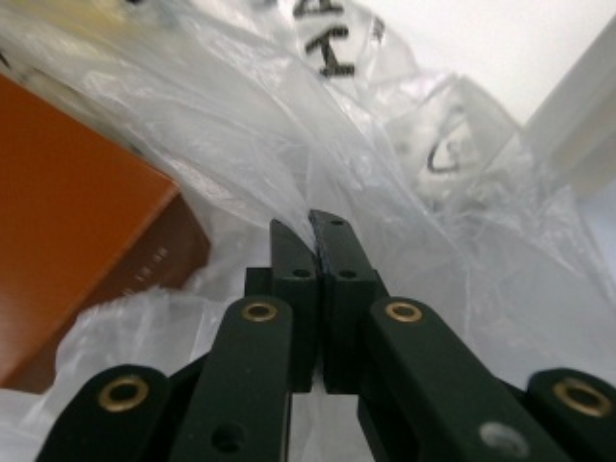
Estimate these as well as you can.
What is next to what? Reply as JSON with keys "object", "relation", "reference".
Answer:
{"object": "orange-brown box", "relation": "next to", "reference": "clear plastic bag"}
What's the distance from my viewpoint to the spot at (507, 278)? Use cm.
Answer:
Roughly 12cm.
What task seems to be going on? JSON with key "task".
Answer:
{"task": "gripping or handling a clear plastic bag"}
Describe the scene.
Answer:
A black gripper with brass-coloured rings at its joints reaches into view, its jaws close together against crumpled clear plastic with dark lettering. An orange-brown box sits on the left beside the plastic. The background at the upper right is white and pale grey.
